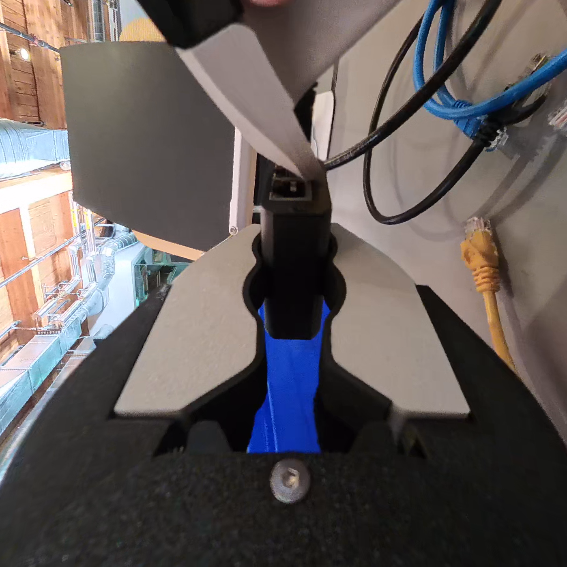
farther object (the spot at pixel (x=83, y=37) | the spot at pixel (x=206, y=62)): the spot at pixel (x=83, y=37)
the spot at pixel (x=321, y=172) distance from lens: 10 cm
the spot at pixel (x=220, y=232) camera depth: 49 cm
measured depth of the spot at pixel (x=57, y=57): 413 cm
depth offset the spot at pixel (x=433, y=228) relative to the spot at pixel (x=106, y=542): 17 cm
